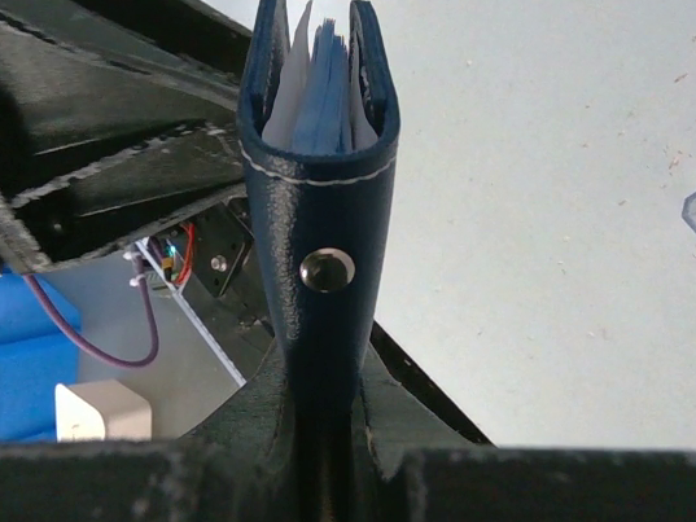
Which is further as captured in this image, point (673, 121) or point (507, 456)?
point (673, 121)

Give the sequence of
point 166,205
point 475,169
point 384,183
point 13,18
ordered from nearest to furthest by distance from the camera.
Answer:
point 384,183 < point 13,18 < point 166,205 < point 475,169

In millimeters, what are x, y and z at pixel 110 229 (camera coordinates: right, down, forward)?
(-64, -8, 148)

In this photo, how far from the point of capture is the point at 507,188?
0.33 meters

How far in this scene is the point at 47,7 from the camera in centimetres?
11.1

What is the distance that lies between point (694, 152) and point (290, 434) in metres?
0.27

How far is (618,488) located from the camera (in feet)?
0.11

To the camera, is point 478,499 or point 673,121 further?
point 673,121

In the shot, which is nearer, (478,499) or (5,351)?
(478,499)

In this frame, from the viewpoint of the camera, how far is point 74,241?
0.14 m

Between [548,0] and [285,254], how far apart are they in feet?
0.95

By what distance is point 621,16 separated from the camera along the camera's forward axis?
0.28 m

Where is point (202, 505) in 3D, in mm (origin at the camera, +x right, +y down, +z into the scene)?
(-8, 14, 32)

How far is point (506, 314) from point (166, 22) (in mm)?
252

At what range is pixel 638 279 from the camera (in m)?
0.29

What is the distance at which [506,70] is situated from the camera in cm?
31.8

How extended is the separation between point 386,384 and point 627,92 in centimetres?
24.6

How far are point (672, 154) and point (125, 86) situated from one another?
255mm

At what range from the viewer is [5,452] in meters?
0.03

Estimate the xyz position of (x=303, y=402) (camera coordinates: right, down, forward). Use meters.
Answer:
(-0.007, 0.023, 0.090)

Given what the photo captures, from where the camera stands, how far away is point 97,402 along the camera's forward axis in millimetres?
548

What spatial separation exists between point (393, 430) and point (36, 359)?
64.1cm

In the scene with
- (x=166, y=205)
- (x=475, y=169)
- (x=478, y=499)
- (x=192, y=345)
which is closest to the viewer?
(x=478, y=499)
